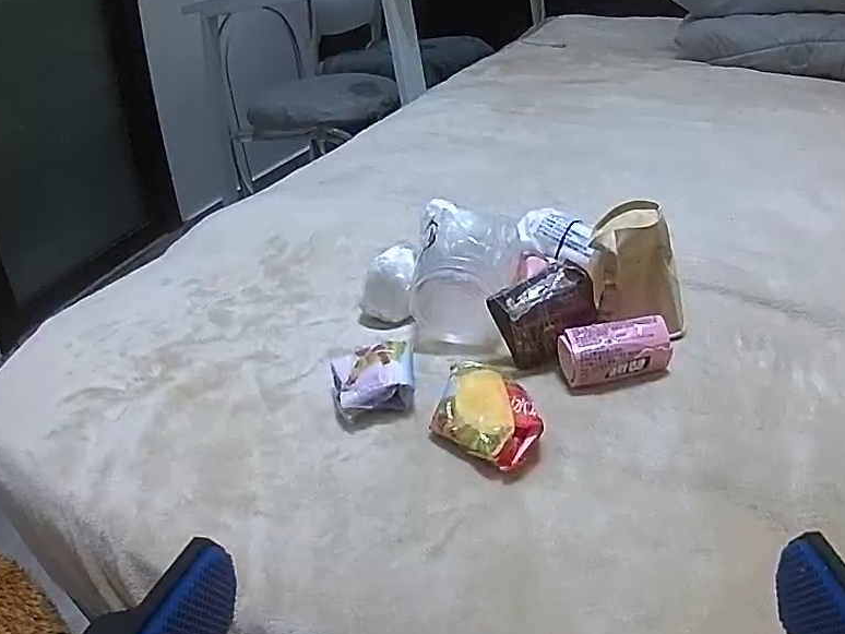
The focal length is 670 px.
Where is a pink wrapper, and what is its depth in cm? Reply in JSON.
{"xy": [603, 353], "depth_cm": 38.6}
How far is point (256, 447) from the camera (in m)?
0.370
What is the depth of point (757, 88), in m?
1.059
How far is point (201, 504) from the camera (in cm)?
33.9
